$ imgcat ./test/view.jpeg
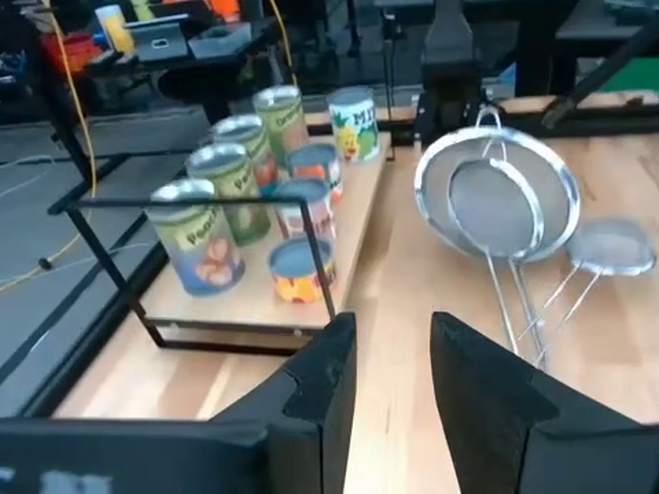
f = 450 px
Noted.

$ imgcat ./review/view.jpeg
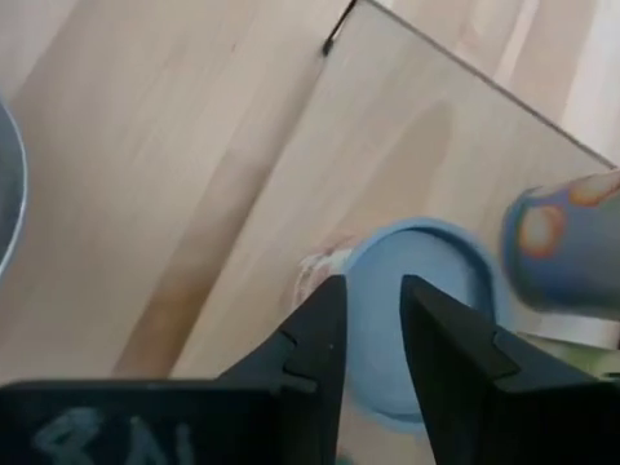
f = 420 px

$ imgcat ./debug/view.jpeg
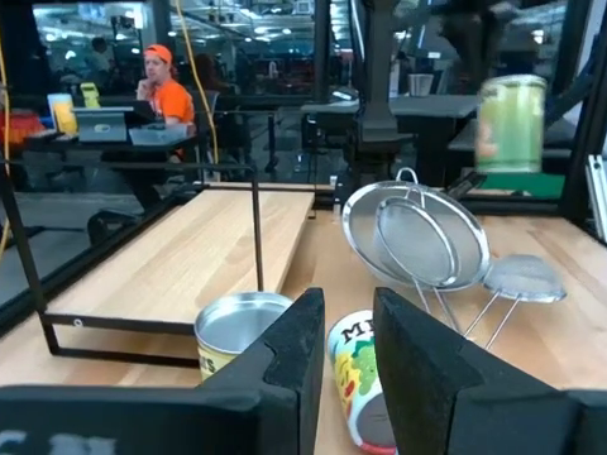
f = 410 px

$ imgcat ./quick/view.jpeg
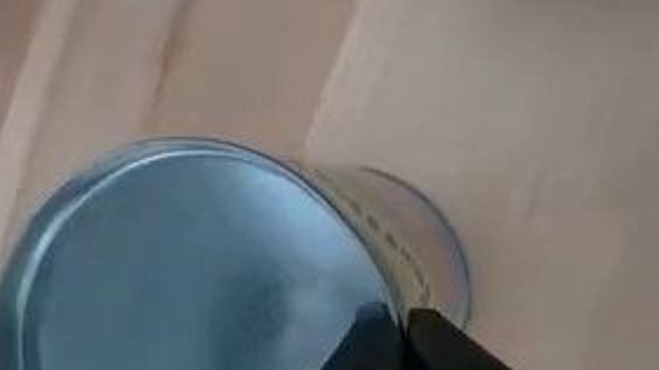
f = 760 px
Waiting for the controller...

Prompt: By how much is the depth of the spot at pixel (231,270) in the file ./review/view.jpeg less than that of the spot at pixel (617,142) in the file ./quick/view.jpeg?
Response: 45 mm

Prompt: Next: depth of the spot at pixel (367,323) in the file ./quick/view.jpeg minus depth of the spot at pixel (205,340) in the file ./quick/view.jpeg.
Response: about -26 mm

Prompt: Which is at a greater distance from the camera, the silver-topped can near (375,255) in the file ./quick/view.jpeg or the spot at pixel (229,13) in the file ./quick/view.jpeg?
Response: the spot at pixel (229,13) in the file ./quick/view.jpeg

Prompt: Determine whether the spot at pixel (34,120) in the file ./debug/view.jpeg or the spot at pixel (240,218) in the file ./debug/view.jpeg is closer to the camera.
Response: the spot at pixel (240,218) in the file ./debug/view.jpeg

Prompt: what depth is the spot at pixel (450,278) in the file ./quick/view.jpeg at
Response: about 209 mm

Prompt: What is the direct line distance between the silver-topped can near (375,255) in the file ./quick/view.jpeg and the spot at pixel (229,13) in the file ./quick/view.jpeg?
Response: about 134 mm

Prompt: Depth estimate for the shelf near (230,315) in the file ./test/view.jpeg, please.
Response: about 430 mm

